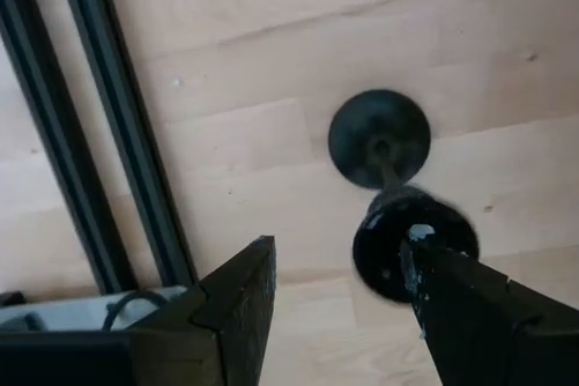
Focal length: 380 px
Find the left/right offset of the holder @ (383, 154) relative to the tips of the gripper.
4.4 centimeters right

Along the approach direction, how far must the gripper still advance to reach the holder @ (383, 154)?
14.5 centimeters

